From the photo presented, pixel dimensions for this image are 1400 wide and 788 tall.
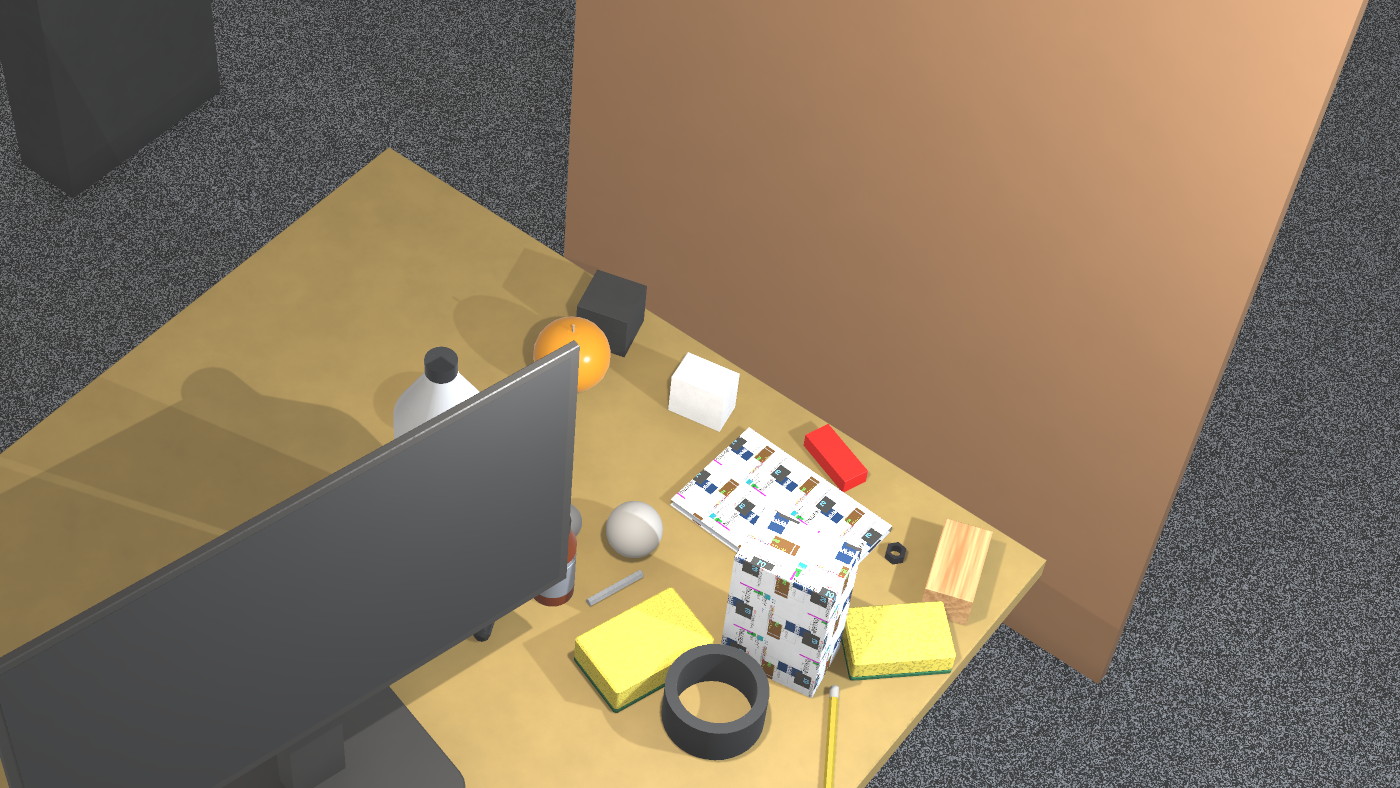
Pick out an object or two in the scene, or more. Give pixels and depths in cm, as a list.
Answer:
- block (957,568): 232.3 cm
- cube (614,309): 248.3 cm

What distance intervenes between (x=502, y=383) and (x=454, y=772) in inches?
17.99

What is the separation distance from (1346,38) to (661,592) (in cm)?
83.5

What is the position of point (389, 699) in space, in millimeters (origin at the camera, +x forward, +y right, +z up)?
(2216, -292, -287)

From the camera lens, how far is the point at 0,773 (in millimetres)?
2147

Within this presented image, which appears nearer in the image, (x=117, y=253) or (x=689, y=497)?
(x=689, y=497)

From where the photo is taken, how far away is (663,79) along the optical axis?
2.885m

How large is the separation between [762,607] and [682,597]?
0.500ft

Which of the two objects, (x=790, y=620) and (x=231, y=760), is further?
(x=790, y=620)

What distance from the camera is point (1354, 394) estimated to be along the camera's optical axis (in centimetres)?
344.0

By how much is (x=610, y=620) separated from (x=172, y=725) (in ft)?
1.627

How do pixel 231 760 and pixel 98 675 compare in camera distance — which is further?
pixel 231 760

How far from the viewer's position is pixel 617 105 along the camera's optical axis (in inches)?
117.08

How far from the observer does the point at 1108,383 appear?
8.911ft

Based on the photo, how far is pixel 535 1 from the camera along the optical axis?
3.841m

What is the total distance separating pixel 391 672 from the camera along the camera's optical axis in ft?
6.832

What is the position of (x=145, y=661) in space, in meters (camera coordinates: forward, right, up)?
(1.812, -0.426, -0.206)

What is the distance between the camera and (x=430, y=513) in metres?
1.947
